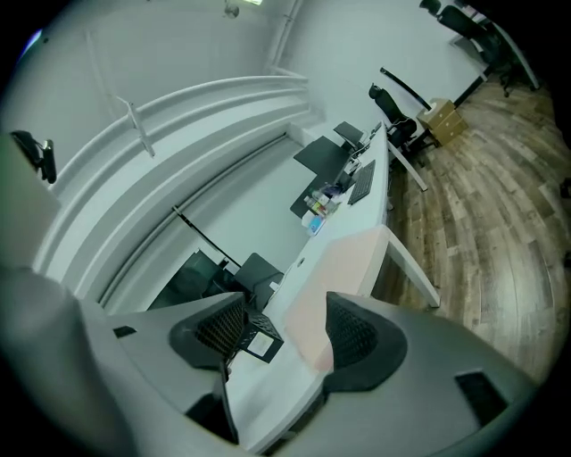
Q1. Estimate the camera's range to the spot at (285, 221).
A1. approximately 124 cm

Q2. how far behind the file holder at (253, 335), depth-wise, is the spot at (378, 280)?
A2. approximately 67 cm

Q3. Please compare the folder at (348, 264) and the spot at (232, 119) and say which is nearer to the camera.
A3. the folder at (348, 264)

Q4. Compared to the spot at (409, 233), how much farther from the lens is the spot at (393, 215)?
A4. approximately 34 cm

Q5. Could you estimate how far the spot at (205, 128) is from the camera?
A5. approximately 101 cm

